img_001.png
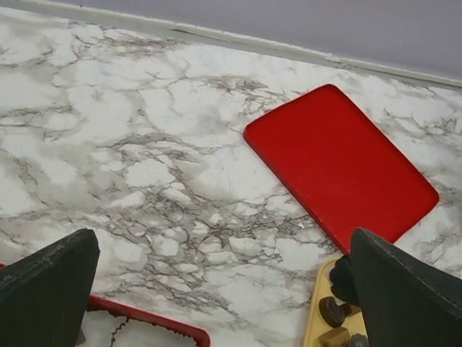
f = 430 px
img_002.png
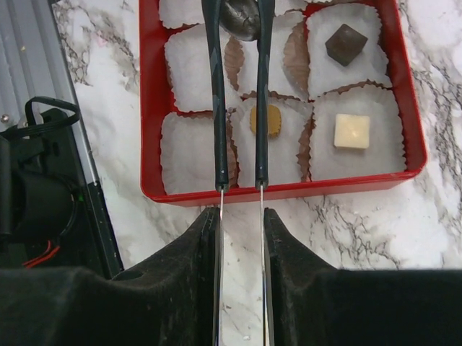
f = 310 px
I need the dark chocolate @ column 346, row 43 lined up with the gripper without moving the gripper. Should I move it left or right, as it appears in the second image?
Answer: Left
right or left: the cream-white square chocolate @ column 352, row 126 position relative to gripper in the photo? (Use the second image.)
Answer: Right
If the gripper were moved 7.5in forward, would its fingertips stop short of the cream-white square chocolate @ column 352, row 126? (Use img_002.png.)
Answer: No
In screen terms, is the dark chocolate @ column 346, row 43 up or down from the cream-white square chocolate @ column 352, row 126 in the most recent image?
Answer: Up
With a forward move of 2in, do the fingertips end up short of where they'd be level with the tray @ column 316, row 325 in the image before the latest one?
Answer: Yes
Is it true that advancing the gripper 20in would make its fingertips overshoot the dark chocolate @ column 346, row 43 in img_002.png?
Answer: Yes
